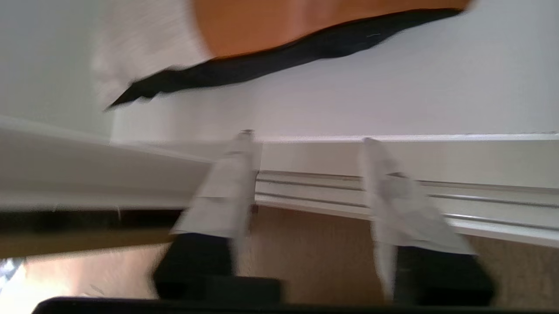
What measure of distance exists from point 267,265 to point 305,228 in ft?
0.64

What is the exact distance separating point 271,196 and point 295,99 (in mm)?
613

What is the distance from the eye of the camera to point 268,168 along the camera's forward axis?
0.89 metres

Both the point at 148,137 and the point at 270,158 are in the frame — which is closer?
the point at 148,137

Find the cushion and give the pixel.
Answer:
(305, 22)

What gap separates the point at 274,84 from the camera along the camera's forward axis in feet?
1.02

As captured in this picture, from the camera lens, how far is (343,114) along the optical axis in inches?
10.31

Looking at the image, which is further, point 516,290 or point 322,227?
point 322,227

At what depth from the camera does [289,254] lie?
2.924 feet

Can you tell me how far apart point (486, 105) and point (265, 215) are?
2.699 feet

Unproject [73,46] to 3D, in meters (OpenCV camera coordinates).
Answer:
(-0.328, -0.178, 0.445)

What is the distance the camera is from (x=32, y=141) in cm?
40.5

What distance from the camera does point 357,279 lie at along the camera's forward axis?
761mm

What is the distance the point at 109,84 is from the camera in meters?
0.33

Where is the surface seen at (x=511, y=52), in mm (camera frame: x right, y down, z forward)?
(159, -74, 194)

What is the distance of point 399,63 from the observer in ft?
0.78

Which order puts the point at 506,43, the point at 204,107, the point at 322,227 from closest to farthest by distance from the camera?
the point at 506,43, the point at 204,107, the point at 322,227

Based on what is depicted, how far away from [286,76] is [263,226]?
73.6 centimetres
